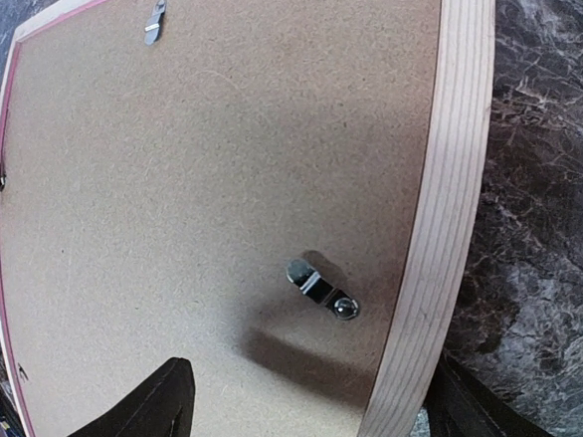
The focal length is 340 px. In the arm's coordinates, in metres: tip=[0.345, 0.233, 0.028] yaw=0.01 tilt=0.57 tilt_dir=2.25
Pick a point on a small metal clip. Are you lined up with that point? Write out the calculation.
Small metal clip: at (153, 25)
Spot straight below the gripper: (323, 363)
Gap right in the image ≈ -0.085 m
Gap up in the image ≈ 0.139 m
Image right, in the arm's axes = (cos(yaw), sin(yaw)) = (cos(0.01), sin(0.01)) = (1.000, 0.010)
Image up, in the arm's axes = (-sin(yaw), cos(yaw)) = (-0.010, 1.000)
Move = gap right × image right + gap up × image up = -0.085 × (1.000, 0.010) + 0.139 × (-0.010, 1.000) = (-0.086, 0.138) m
Target = tip + move = (0.345, 0.233) + (-0.086, 0.138) = (0.259, 0.371) m
Distance to move = √((-0.086)² + 0.138²) = 0.163 m
Lined up (within 0.02 m)? 0.163 ≥ 0.02, so no
